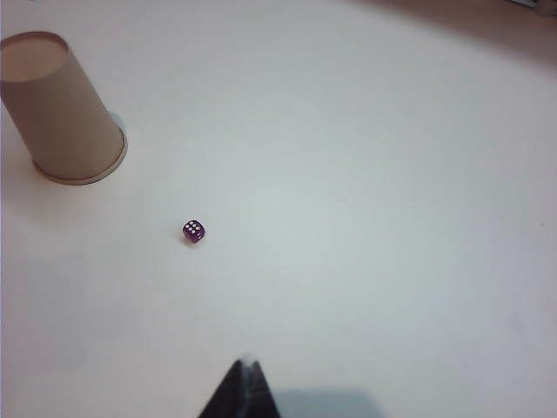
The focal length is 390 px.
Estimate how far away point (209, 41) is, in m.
0.42
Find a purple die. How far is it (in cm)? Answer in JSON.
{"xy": [193, 230], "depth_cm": 29.0}
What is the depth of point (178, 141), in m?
0.35
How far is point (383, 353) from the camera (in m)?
0.26
